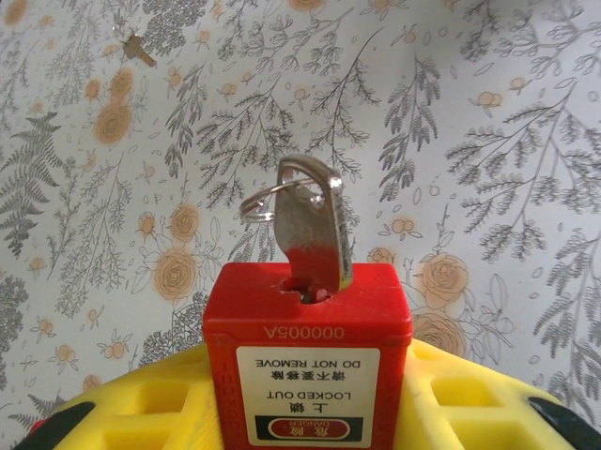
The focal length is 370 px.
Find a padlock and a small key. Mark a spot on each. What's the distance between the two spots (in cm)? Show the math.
Padlock: at (307, 335), depth ≈ 6.5 cm
Small key: at (132, 46), depth ≈ 36.7 cm
Offset in the image plane ≈ 26.6 cm
Depth offset = 36.7 − 6.5 = 30.2 cm
Distance = √(offset in the image plane² + depth offset²) = √(26.6² + 30.2²) = 40.2 cm
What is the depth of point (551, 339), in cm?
19.7
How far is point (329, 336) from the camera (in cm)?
6.5
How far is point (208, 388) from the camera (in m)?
0.069
